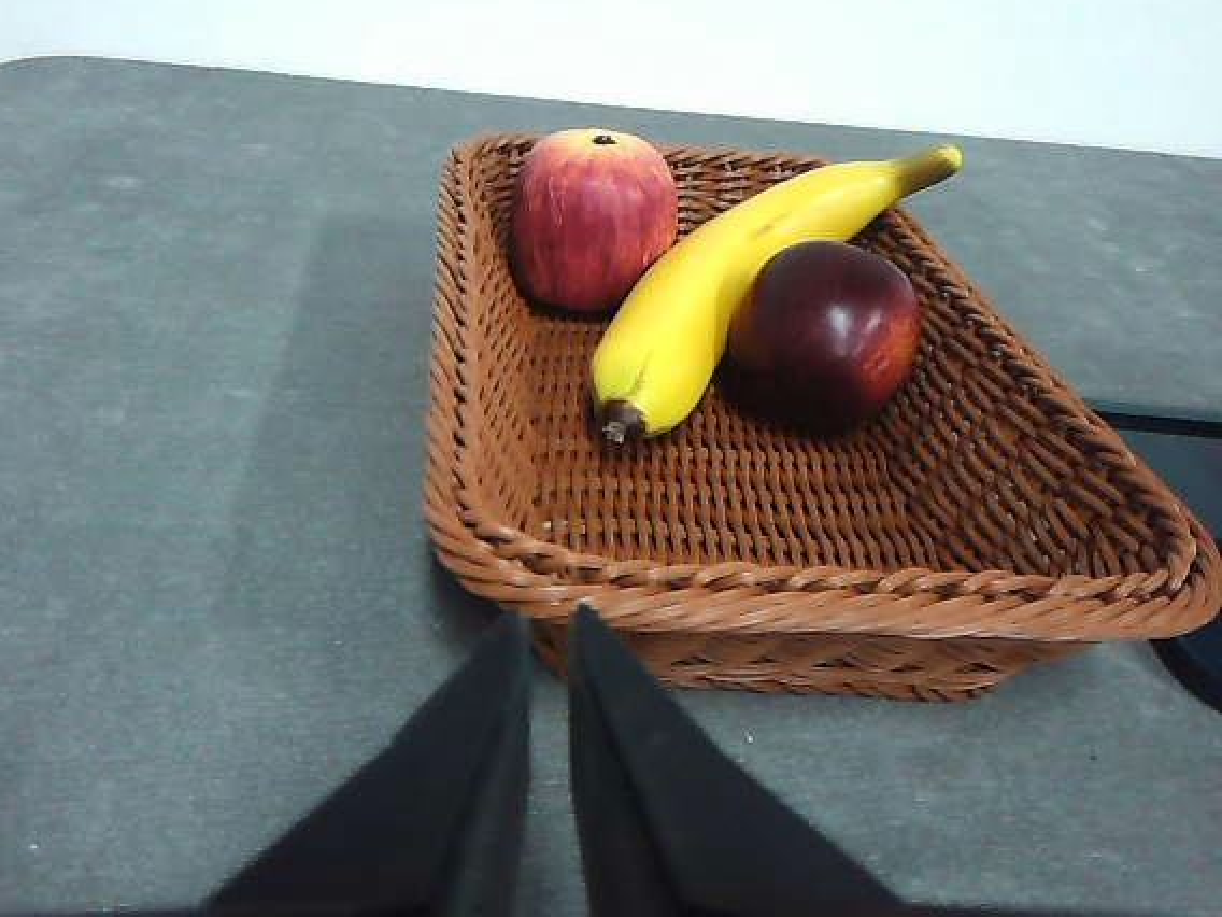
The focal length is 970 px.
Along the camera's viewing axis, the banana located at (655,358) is 32.5 cm out.
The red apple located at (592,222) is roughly 6.6 cm across.
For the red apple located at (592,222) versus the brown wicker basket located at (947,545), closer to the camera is the brown wicker basket.
